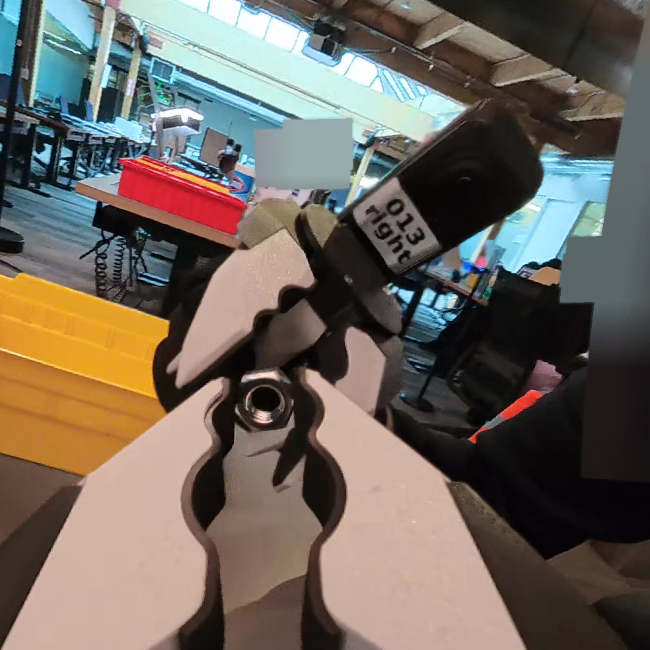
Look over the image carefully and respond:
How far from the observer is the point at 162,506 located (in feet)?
0.270

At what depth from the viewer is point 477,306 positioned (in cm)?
414.8

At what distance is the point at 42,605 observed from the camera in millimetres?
62

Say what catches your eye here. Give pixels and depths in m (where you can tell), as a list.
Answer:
- yellow bin [44, 349]
- silver hex nut [261, 405]: 0.136 m

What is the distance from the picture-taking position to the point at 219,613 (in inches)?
2.78

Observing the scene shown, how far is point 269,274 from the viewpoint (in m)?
0.199

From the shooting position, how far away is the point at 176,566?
7.0 cm

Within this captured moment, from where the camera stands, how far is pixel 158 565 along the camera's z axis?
7.0 cm

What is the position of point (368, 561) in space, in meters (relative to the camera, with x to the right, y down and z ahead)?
(0.006, 0.036, 0.075)

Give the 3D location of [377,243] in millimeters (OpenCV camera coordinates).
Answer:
(24, -36, 283)

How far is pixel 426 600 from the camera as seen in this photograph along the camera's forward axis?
2.70 inches
